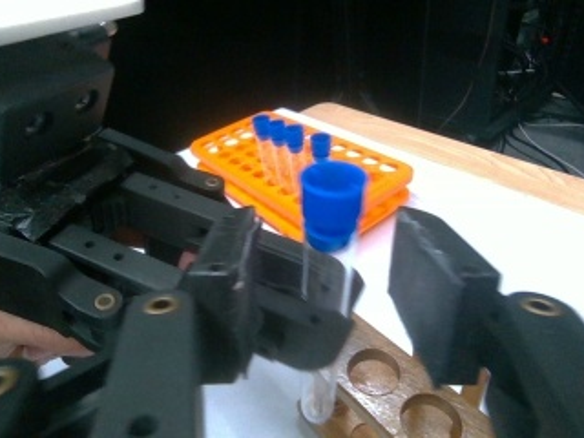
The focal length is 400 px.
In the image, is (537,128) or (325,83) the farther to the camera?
(537,128)

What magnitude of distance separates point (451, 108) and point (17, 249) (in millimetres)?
1627

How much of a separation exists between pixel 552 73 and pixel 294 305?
216.5 cm

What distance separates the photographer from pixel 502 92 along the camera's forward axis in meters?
1.599

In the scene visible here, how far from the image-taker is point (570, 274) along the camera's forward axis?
31.2cm

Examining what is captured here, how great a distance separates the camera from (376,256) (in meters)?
0.354

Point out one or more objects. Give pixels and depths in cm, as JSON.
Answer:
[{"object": "wooden rack", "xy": [393, 387], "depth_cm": 17.2}]

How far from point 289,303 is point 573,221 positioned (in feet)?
1.204

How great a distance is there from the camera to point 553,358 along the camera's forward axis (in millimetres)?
66

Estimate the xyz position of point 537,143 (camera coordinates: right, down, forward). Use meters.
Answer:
(1.016, -0.314, 1.649)

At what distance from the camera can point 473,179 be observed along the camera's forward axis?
42.8cm

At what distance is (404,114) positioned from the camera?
5.383 ft

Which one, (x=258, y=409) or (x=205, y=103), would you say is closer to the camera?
(x=258, y=409)

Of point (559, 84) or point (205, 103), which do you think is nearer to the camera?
point (205, 103)

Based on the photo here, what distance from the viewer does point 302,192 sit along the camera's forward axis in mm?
81

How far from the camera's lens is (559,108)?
71.25 inches

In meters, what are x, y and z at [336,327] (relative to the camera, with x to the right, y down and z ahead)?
(0.010, 0.025, 0.093)

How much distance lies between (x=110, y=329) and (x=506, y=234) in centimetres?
35.6
